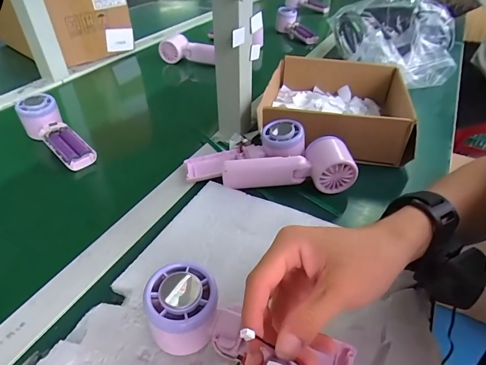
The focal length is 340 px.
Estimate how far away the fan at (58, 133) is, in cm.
51.4
